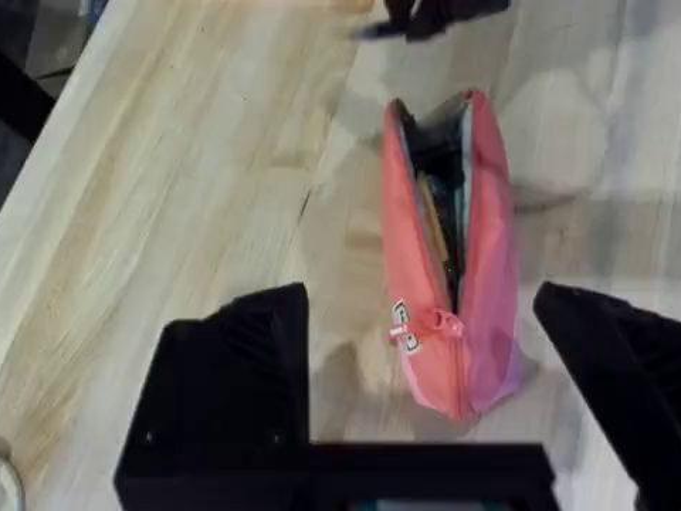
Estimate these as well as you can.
Input: The bag at (478, 243) vs pixel (159, 212), which is nearer the lens? Use a full sentence.
Output: Between the bag at (478, 243) and pixel (159, 212), the one more in the foreground is the bag at (478, 243).
Input: How much further away from here is pixel (36, 20) than pixel (376, 240) (mm)? Use a full sentence.
Output: How much farther pixel (36, 20) is than pixel (376, 240) from the camera: 1359 mm.
Input: From the camera, how far is pixel (639, 237) (mm)? Use a full sentence.
Output: The distance from the camera to pixel (639, 237) comes out to 409 mm.
Input: please estimate depth for pixel (152, 168)
In mm, please. Use a full sentence.
Output: Seen from the camera, pixel (152, 168) lies at a depth of 502 mm.
